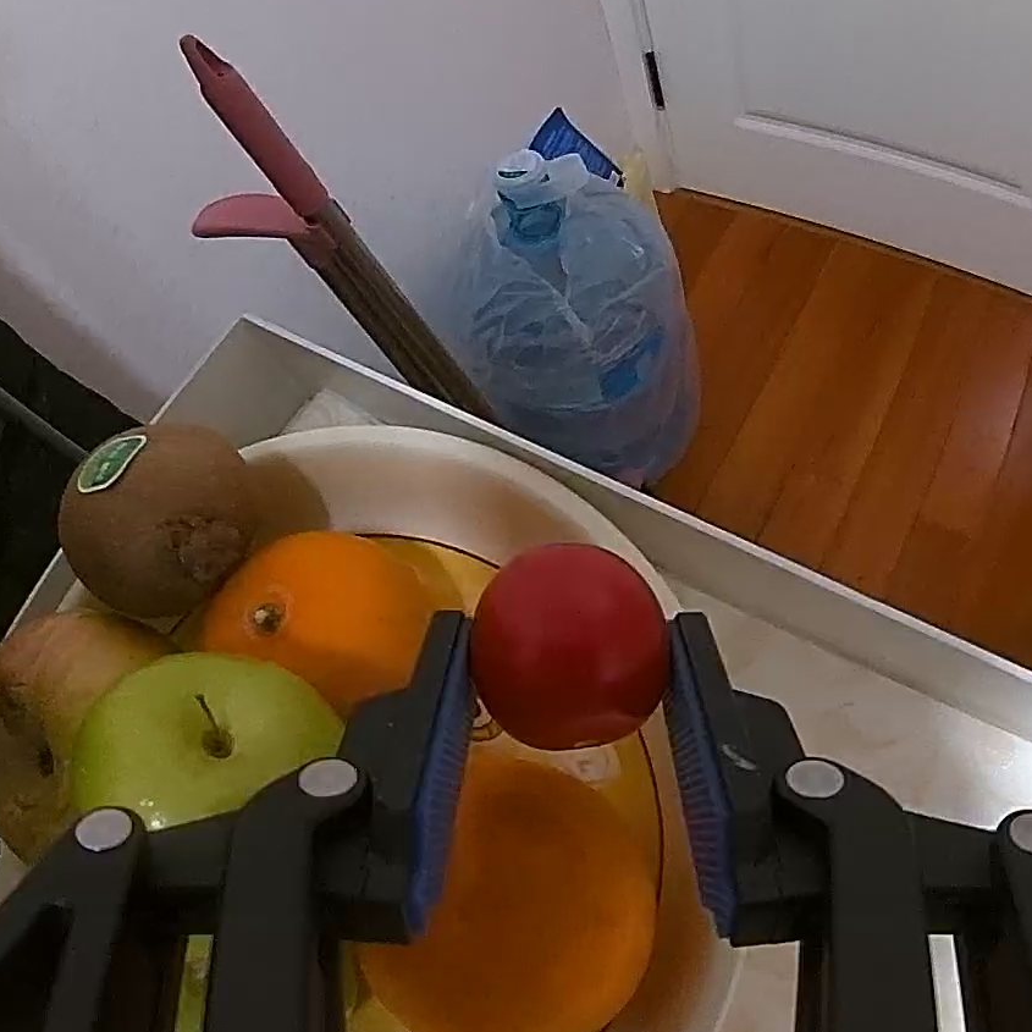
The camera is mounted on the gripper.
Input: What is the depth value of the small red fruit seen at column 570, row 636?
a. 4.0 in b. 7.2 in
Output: a. 4.0 in
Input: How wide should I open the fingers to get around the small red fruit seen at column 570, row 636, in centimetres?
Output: 2.9 cm.
